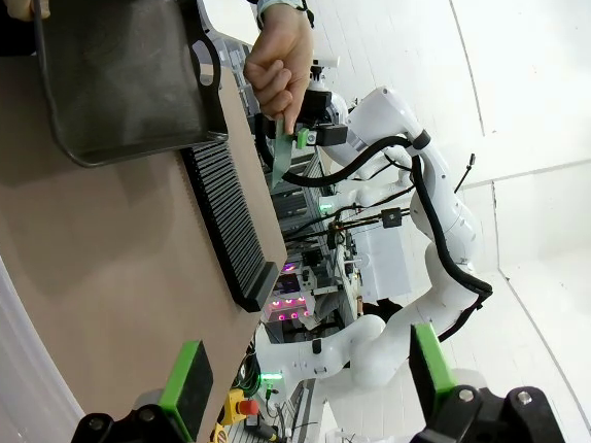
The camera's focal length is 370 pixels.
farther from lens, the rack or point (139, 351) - The rack
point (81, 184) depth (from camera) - 0.4 metres
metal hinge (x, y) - Not visible
